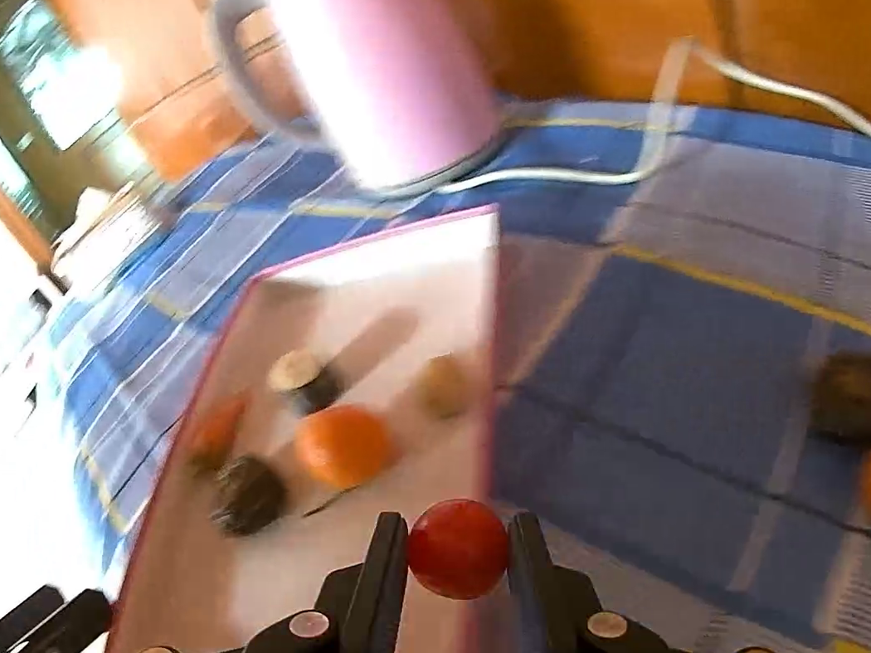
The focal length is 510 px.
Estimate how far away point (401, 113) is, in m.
0.345
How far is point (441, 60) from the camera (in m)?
0.326
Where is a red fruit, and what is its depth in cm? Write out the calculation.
Pixel: (459, 539)
Opposite edges: (457, 499), (457, 599)
Size in the image = 599 - 499 = 100 px
Real size: about 2.3 cm
Distance from the camera = focal length * real size / size in the image = 510 * 2.3 / 100 = 11.7 cm
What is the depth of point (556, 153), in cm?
36.3
